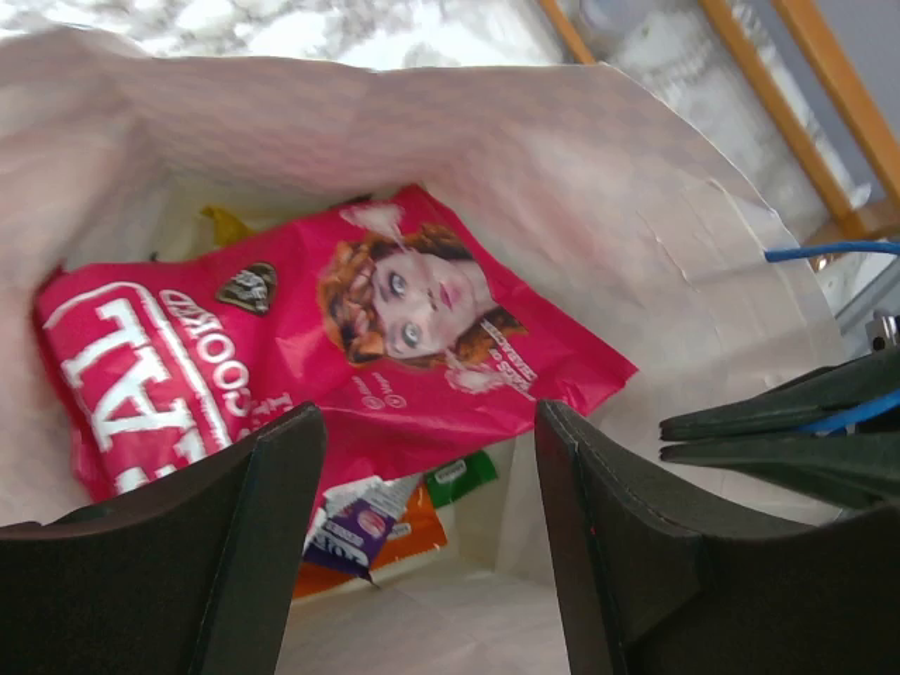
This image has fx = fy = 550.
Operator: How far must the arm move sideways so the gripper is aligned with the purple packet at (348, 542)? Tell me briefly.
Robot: Probably 55 millimeters left.
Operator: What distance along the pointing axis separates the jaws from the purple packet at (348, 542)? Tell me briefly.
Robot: Approximately 36 millimeters.
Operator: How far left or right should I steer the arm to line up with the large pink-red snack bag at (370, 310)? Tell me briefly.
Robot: For the large pink-red snack bag at (370, 310): 34 millimeters left.
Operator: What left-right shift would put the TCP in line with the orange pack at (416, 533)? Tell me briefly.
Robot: Estimate: 18 millimeters left.
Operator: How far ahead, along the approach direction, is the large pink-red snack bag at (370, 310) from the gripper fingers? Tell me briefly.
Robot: Approx. 108 millimeters.
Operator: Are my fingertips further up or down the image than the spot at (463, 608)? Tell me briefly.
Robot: In the image, the fingertips appear further up.
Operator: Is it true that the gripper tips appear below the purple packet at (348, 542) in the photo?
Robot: No.
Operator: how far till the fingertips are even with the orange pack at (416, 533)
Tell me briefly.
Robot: The orange pack at (416, 533): 60 millimeters.
